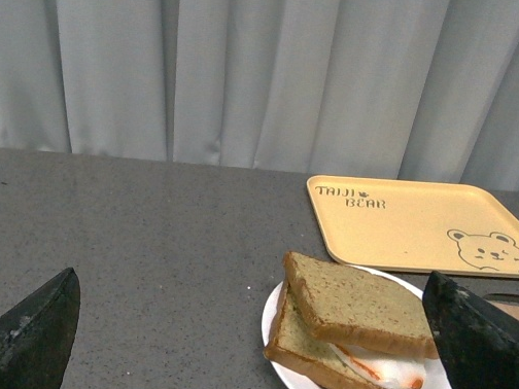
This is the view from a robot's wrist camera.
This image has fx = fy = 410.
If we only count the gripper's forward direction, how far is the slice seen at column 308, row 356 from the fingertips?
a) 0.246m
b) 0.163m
b)
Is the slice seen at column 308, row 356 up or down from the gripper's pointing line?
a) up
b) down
b)
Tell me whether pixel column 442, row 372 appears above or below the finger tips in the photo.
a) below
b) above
a)
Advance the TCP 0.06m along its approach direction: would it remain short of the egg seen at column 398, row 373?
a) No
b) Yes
b)
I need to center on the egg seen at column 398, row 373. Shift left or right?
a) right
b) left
a)
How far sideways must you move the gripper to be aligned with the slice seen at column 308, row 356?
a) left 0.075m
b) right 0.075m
b)
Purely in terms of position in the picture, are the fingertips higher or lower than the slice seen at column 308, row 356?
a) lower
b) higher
b)
